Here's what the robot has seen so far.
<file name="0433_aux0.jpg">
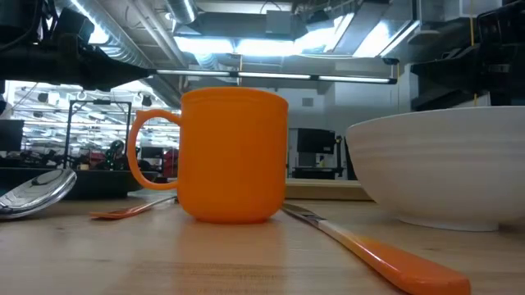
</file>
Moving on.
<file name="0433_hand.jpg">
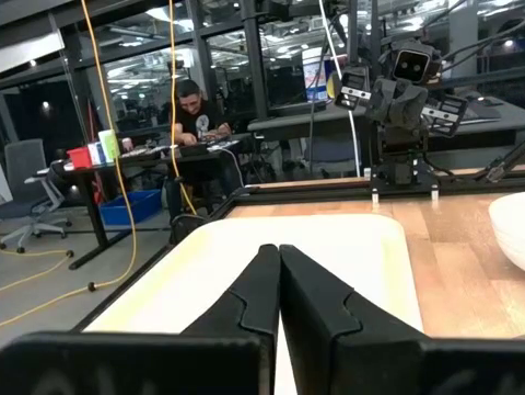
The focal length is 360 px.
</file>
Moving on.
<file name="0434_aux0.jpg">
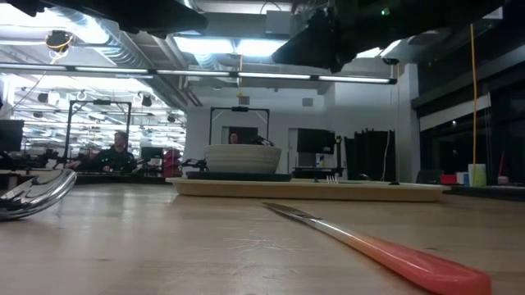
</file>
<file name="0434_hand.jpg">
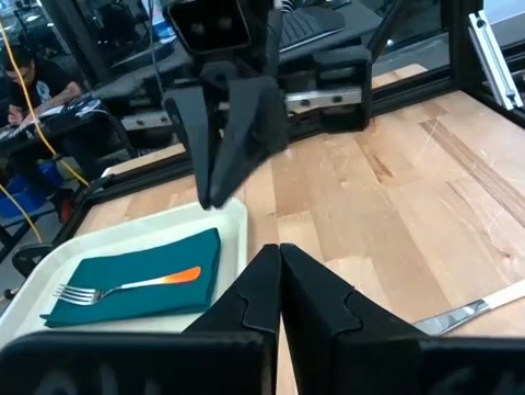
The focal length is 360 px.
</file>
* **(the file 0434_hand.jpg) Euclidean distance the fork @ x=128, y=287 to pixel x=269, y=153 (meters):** 0.30
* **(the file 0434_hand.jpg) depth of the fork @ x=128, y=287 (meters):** 0.44
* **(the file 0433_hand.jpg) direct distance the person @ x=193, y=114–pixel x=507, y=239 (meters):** 2.05
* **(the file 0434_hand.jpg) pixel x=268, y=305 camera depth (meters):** 0.07
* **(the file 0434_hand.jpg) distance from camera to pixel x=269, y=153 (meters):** 0.25
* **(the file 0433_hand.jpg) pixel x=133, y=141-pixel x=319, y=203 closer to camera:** pixel x=319, y=203
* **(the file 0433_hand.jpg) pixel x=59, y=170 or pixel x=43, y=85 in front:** pixel x=59, y=170
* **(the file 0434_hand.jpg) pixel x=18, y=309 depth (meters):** 0.46
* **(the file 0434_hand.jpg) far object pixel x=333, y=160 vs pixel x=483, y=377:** pixel x=333, y=160
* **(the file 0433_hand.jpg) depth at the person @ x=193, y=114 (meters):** 2.24
